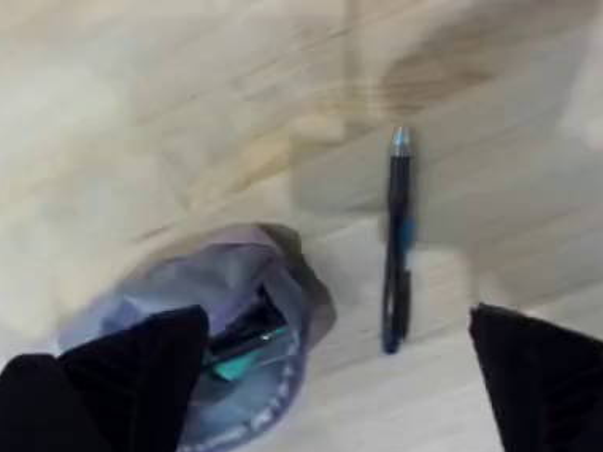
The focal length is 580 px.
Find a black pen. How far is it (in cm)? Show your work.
Pixel: (399, 192)
Edges: (394, 353), (403, 128)
Apparent span = sqrt((403 - 394)**2 + (353 - 128)**2) = 225 px
Physical span ~ 14.1 cm
Distance = focal length * physical span / apparent span = 580 * 14.1 / 225 = 36.3 cm
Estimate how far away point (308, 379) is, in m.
0.402
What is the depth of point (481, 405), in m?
0.386
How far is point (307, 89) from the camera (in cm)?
33.4
